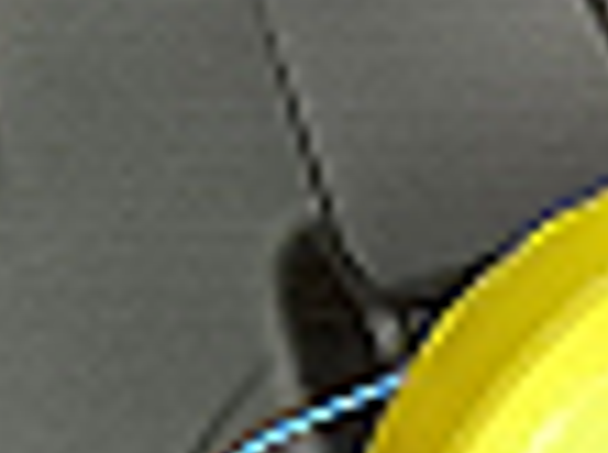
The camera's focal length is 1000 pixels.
In the real scene, the point at [348, 281] and the point at [182, 116] are separated by 10.1 cm, point to point.
The camera sees the point at [392, 160] at a depth of 45.9 cm.
From the lens, the point at [403, 127] is about 46.7 cm away.
